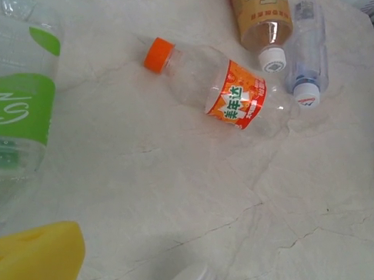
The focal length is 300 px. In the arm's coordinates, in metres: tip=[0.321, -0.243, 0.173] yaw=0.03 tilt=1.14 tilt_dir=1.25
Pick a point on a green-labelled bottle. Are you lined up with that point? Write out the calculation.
Green-labelled bottle: pixel (17, 111)
Where the gripper would land if lowered vertically: (95, 279)
Gap right in the picture ≈ -0.072 m
Gap up in the picture ≈ 0.070 m
Picture right, in the arm's axes = (cos(yaw), sin(yaw)) = (cos(0.03), sin(0.03)) = (1.000, 0.030)
Picture up, in the arm's axes = (-sin(yaw), cos(yaw)) = (-0.030, 1.000)
Move = gap right × picture right + gap up × picture up = -0.072 × (1.000, 0.030) + 0.070 × (-0.030, 1.000) = (-0.074, 0.068) m
Goal = tip + move = (0.321, -0.243) + (-0.074, 0.068) = (0.247, -0.175) m
Length of the move = √((-0.074)² + 0.068²) = 0.100 m
Lined up (within 0.02 m)? 0.100 ≥ 0.02, so no
